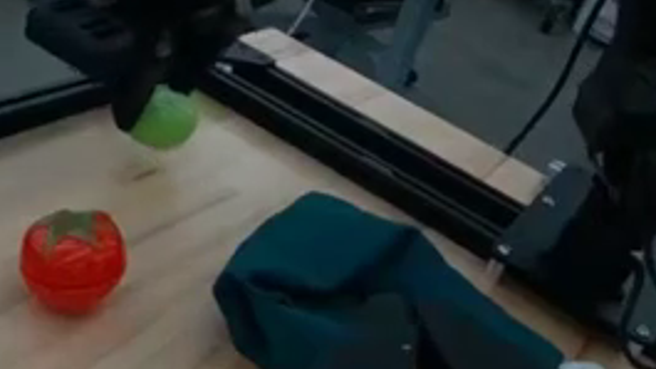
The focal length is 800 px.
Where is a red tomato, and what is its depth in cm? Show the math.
Pixel: (73, 246)
Edges: (21, 262), (125, 262)
Span in pixels = 125 - 21 = 104 px
Real span ~ 5.2 cm
Distance from the camera = focal length * real span / span in pixels = 800 * 5.2 / 104 = 40.0 cm
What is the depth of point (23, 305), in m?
0.43
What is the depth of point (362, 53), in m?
2.79
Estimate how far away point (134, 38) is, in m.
0.45
